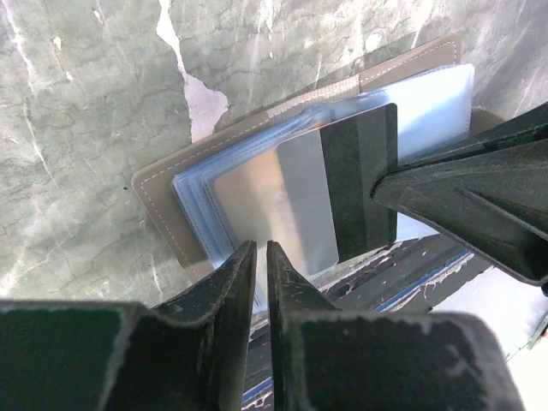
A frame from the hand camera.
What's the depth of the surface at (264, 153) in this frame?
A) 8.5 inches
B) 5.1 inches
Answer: B
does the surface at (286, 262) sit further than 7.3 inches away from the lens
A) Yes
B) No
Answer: B
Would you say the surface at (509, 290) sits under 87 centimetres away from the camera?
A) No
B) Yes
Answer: B
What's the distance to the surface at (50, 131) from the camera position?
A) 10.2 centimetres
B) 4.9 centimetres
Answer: A
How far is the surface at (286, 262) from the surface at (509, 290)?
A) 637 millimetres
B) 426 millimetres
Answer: B
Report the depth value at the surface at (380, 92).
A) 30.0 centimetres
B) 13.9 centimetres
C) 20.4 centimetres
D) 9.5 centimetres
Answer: B
